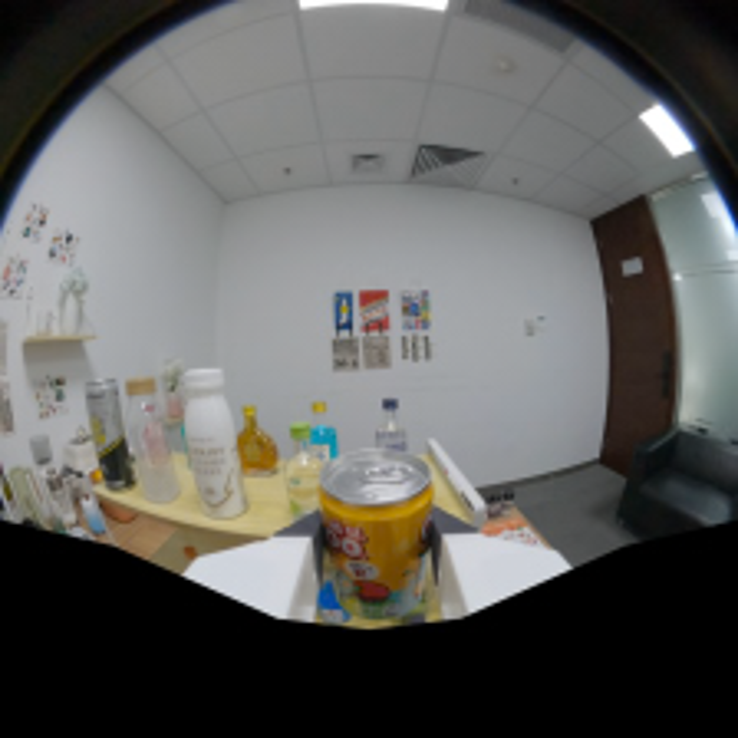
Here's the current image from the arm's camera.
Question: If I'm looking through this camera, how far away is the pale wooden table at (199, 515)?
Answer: 230 millimeters

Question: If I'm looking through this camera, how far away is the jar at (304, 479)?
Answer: 230 millimeters

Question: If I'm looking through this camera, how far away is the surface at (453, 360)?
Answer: 2065 millimeters

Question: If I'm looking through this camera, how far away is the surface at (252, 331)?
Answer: 2011 millimeters

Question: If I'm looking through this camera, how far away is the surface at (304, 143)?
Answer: 1369 millimeters

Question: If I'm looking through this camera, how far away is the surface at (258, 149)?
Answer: 1345 millimeters

